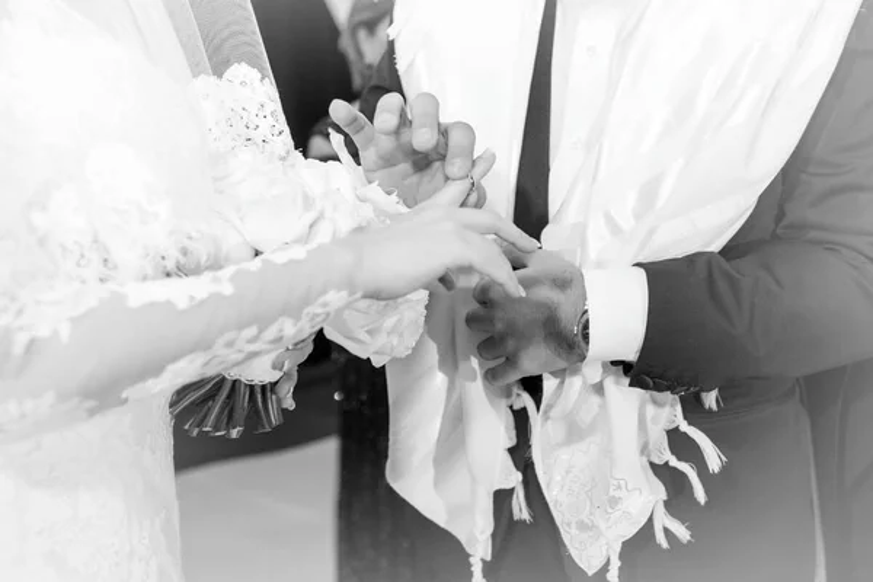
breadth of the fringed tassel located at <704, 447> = 1.5 centimetres.
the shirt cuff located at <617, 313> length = 8.3 centimetres.
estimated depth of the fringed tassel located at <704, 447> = 115.3 centimetres.
